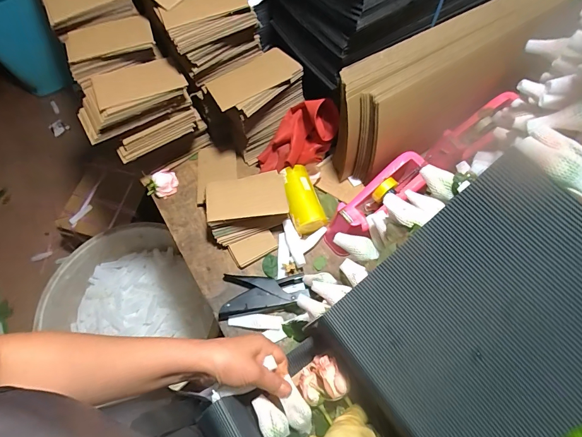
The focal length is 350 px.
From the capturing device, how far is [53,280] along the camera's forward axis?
1.094 metres

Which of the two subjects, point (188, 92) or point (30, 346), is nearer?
point (30, 346)

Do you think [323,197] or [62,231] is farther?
[62,231]

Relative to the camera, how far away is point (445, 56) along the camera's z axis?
0.559m

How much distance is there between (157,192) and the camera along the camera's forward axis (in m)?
0.696

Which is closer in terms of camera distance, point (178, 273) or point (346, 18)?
point (346, 18)

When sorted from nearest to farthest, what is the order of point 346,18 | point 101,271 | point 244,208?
point 346,18, point 244,208, point 101,271

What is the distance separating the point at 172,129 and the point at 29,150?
5.533ft

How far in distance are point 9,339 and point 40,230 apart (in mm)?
1562

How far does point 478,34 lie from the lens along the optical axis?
576mm

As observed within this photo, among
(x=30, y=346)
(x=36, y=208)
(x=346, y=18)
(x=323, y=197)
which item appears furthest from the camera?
(x=36, y=208)

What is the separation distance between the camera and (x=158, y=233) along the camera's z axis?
118.1cm

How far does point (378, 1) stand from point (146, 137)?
439 millimetres

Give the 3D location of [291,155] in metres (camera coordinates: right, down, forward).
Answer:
(0.002, -0.117, 0.650)

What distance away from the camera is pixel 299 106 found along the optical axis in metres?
0.659

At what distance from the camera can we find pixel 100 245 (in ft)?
3.802

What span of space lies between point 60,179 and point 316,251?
1.574 metres

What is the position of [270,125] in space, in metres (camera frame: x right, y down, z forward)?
(-0.040, -0.182, 0.690)

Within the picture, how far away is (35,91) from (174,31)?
6.519 ft

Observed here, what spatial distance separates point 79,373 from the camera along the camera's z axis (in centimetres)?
37.0

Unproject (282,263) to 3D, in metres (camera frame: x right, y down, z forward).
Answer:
(-0.015, 0.080, 0.624)

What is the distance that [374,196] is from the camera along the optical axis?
0.602 metres

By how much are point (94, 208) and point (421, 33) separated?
127.3cm
